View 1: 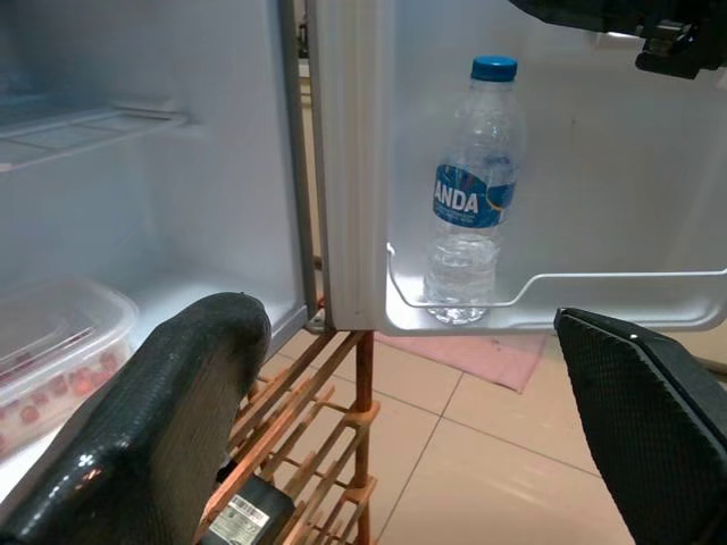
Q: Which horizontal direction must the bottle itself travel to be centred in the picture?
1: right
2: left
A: 2
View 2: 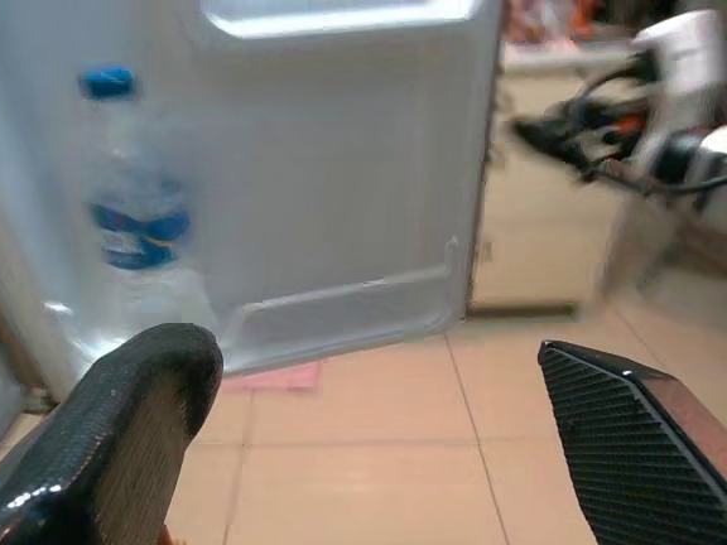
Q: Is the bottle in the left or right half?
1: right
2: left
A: 2
